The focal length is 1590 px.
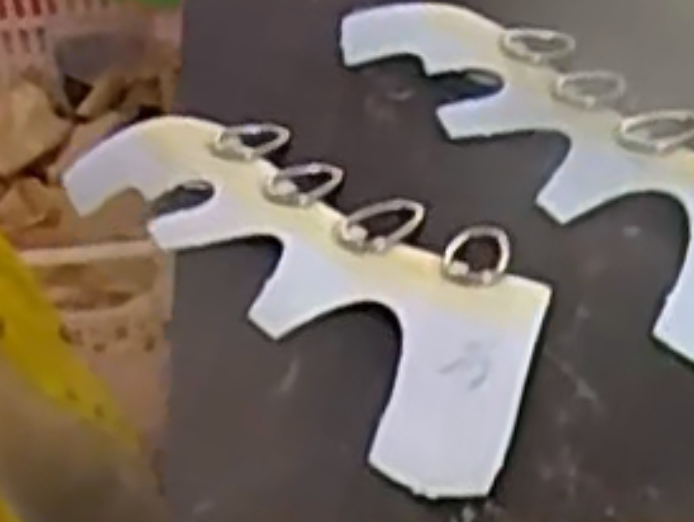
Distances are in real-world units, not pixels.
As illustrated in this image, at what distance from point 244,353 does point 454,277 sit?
2.78 inches

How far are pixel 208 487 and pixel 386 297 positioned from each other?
94 mm

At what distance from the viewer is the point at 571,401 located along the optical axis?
18.24 inches

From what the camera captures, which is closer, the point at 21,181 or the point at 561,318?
the point at 561,318

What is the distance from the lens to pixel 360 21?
0.62m

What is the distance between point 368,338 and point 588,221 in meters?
0.09

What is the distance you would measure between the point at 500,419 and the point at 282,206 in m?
0.13

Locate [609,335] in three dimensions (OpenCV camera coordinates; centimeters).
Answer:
(7.7, 2.2, 48.1)

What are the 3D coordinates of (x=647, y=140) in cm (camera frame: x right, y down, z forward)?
(10.3, -4.1, 56.0)

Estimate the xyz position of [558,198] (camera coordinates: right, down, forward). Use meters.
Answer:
(0.071, -0.021, 0.544)

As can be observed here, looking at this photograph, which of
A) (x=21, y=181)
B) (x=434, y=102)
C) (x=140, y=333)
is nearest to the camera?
(x=434, y=102)

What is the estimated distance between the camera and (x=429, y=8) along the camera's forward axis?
61.3cm

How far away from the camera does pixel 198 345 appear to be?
49.6 cm

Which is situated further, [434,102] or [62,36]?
[62,36]

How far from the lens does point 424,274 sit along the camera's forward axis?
0.51 m

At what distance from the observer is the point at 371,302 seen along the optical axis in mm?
500

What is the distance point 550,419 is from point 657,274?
0.248 ft

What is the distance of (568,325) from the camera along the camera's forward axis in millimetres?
482

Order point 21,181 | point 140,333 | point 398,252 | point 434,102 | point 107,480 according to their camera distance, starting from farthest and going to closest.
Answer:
point 21,181
point 140,333
point 107,480
point 434,102
point 398,252

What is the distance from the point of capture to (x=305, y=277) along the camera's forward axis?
0.51 metres

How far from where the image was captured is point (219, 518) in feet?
1.42

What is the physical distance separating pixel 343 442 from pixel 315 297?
61 mm

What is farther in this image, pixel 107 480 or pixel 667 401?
pixel 107 480
